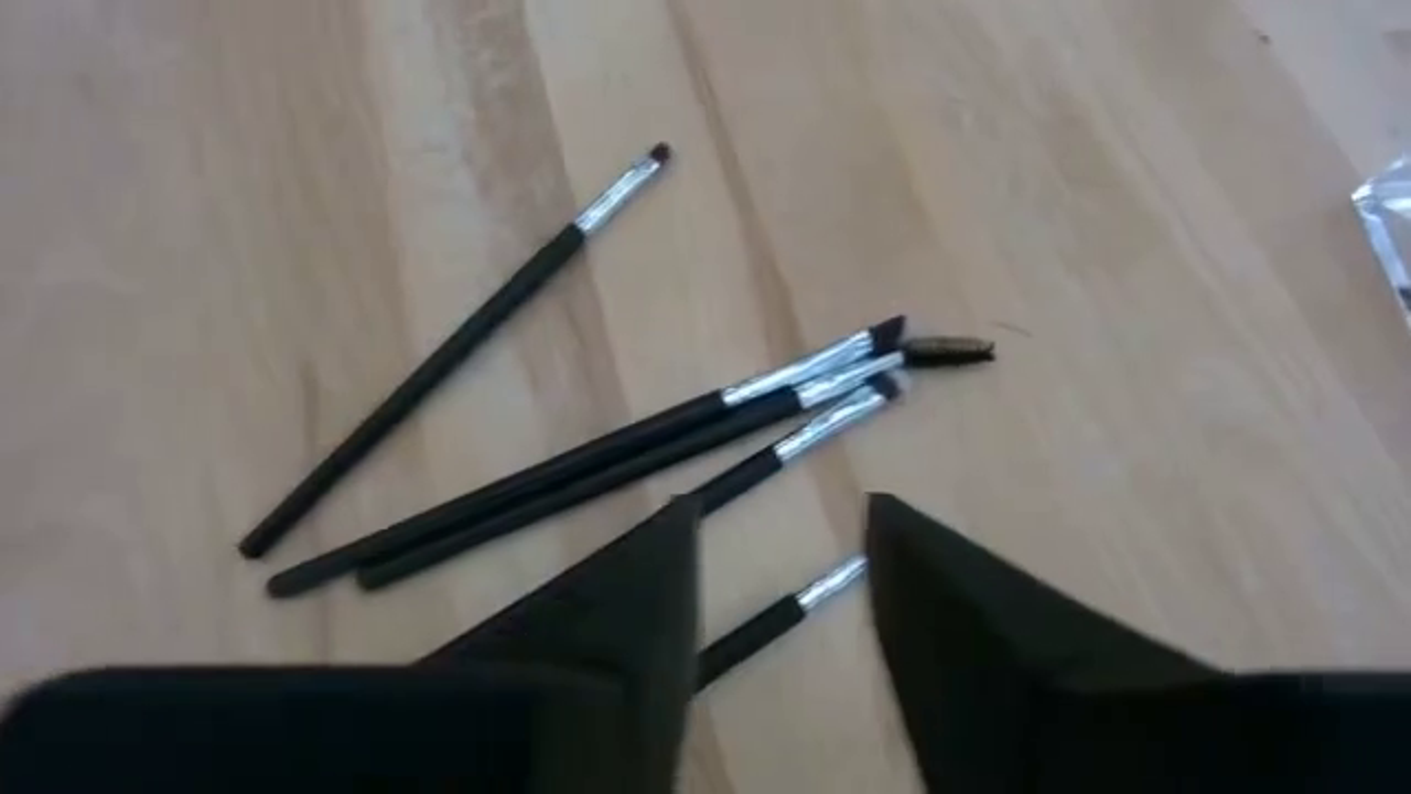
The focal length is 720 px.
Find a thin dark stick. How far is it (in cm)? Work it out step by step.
Location: (545, 263)
Edges: (243, 554), (666, 148)
Size in pixels = √((666 − 243)² + (554 − 148)²) = 586 px
Physical size ≈ 13.9 cm
Depth = focal length × physical size ÷ size in pixels = 720 × 13.9 ÷ 586 = 17.1 cm
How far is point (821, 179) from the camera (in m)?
0.196
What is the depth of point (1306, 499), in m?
0.174
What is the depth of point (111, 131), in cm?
18.2
